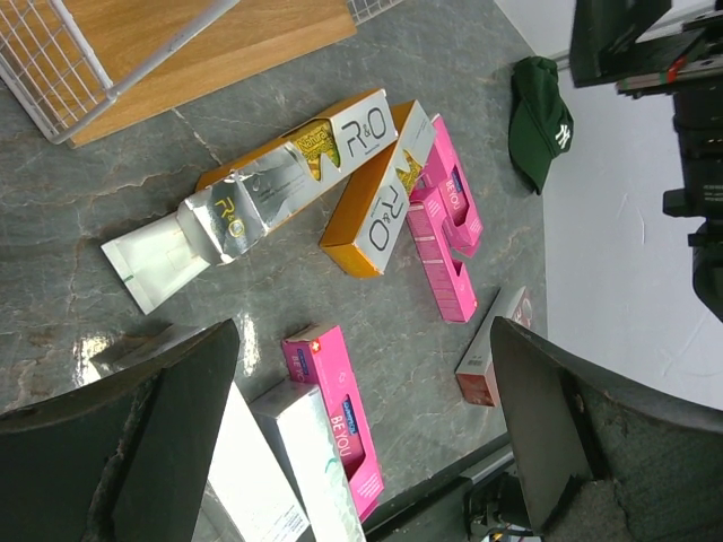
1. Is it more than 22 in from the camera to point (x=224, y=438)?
No.
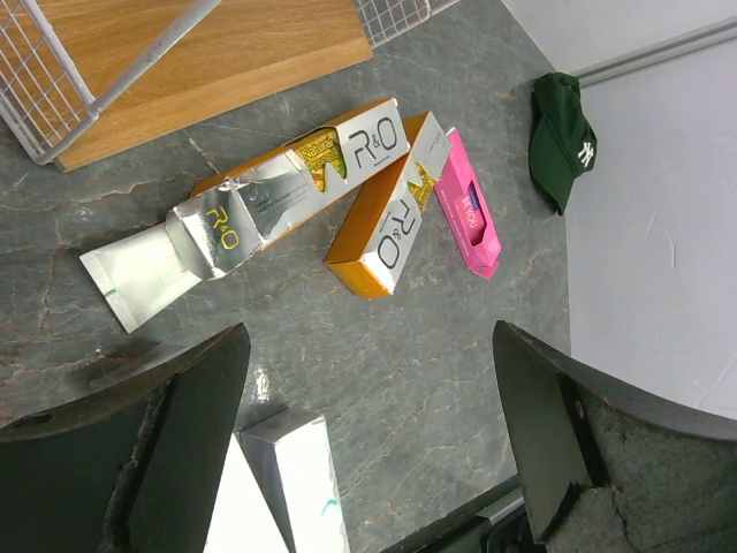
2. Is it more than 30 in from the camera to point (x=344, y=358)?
No.
